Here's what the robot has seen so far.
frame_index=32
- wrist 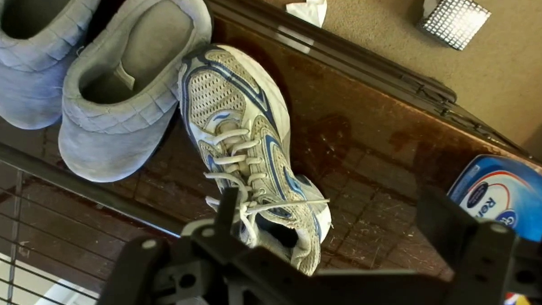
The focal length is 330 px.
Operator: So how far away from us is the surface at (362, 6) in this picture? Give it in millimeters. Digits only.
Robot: 1004
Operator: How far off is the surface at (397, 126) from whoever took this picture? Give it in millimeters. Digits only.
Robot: 370
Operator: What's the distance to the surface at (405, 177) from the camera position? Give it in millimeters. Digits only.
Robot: 394
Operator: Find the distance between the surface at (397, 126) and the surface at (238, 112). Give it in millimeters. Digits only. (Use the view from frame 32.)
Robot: 181
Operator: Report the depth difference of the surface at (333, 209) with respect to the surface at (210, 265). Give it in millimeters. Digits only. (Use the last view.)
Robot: 316
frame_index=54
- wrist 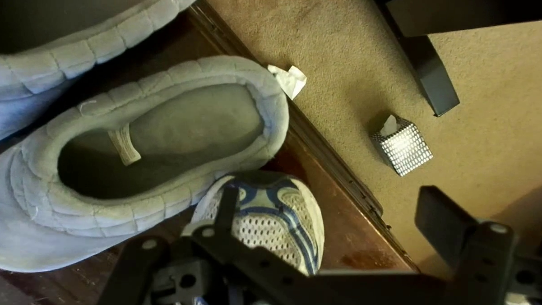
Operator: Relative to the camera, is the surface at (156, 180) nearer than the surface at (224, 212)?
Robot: nope
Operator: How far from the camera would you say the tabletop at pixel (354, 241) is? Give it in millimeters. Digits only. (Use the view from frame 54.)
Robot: 296
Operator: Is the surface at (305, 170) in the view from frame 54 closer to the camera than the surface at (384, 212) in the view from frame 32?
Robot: yep
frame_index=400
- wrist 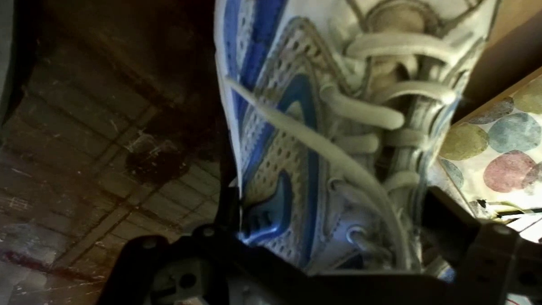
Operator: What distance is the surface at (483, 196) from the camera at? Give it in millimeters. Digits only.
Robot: 1006
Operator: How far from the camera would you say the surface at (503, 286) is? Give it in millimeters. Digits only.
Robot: 82
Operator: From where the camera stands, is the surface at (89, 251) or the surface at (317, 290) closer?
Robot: surface at (317, 290)
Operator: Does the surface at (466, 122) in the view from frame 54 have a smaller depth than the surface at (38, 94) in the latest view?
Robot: nope
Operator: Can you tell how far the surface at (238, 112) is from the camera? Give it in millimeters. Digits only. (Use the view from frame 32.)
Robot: 312
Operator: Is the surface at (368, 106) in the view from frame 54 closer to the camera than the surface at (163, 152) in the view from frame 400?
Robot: nope
